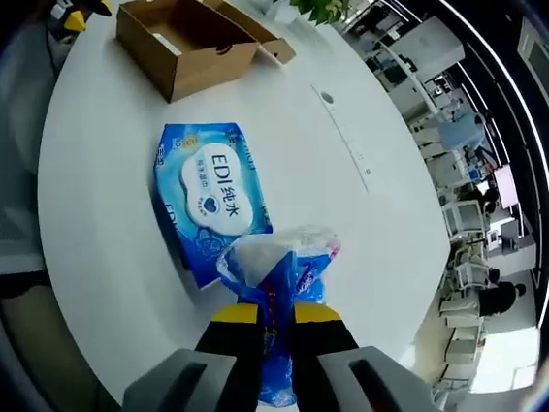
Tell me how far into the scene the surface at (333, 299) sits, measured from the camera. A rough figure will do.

Approximately 12 inches.

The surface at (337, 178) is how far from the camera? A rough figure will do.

Approximately 15 inches.

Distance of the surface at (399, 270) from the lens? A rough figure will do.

Approximately 16 inches.

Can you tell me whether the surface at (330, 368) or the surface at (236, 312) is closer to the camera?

The surface at (330, 368).

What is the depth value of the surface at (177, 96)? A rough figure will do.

Approximately 10 inches.

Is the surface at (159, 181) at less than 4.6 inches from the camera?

No.

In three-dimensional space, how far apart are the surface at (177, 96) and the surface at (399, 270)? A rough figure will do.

Approximately 22 inches.

